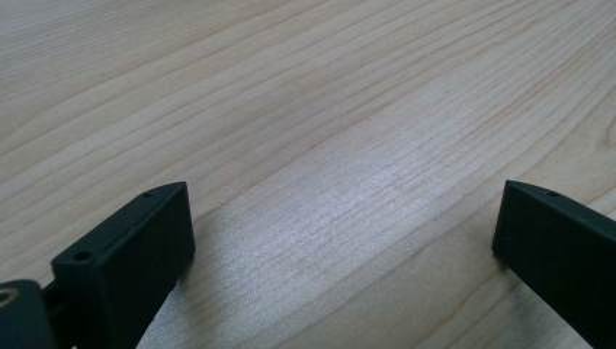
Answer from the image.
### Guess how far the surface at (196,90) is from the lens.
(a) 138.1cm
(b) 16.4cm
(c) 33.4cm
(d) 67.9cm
(b) 16.4cm

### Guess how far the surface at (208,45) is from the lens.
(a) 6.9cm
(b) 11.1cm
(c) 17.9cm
(c) 17.9cm

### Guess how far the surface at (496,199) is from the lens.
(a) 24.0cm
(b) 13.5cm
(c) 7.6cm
(b) 13.5cm

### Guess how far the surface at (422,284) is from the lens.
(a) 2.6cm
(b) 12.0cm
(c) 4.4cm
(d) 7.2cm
(b) 12.0cm

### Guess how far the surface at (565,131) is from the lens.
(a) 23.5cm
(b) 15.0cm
(b) 15.0cm

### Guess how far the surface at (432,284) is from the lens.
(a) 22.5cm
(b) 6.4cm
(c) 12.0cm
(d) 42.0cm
(c) 12.0cm

